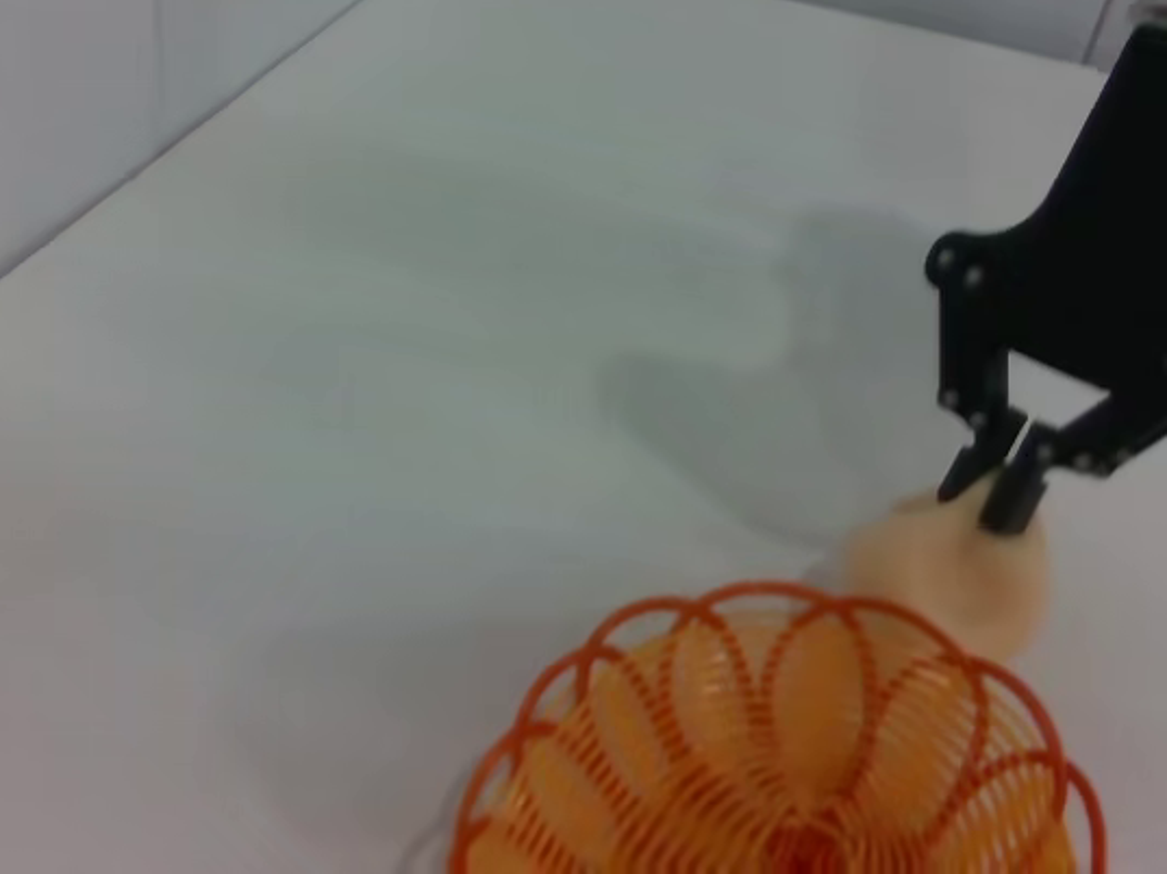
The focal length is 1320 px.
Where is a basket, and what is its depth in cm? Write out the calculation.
Position in the image: (748, 727)
Edge pixels: (511, 729), (1052, 726)
Size in the image = sqrt((1052 - 511)^2 + (729 - 726)^2) = 541 px
True size: about 13.3 cm
Depth = focal length * true size / size in the image = 1320 * 13.3 / 541 = 32.5 cm
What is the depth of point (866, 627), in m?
0.348
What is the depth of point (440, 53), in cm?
69.3
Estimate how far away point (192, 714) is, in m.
0.355
